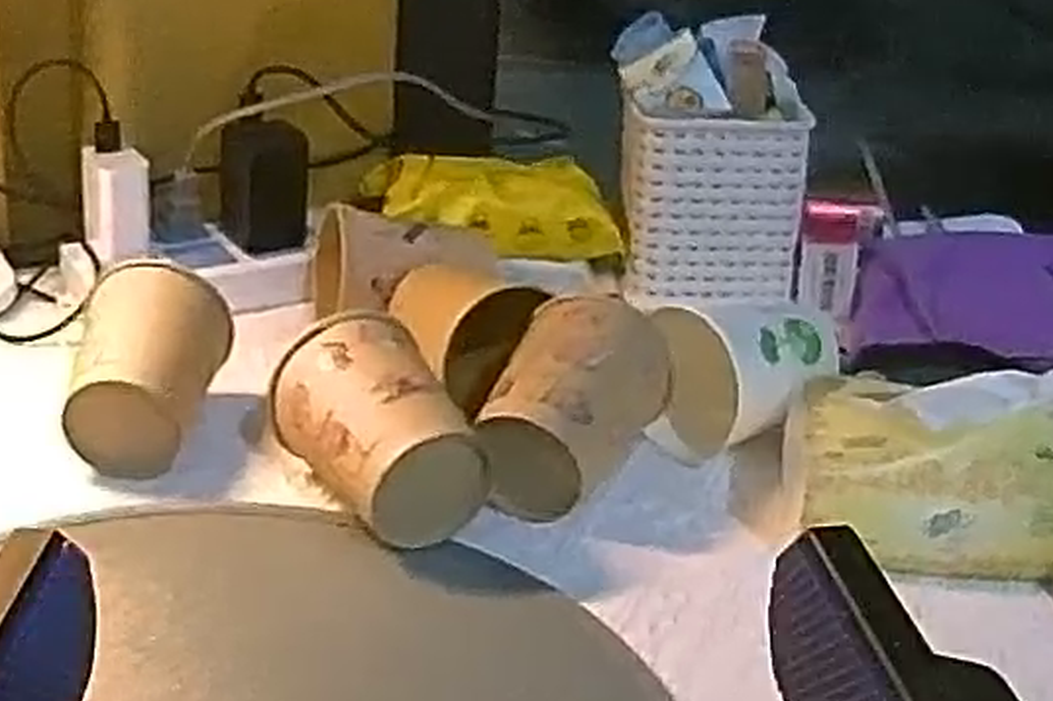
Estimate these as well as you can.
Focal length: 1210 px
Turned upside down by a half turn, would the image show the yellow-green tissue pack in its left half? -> yes
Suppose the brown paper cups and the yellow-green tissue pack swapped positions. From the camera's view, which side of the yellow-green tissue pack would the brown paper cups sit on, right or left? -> right
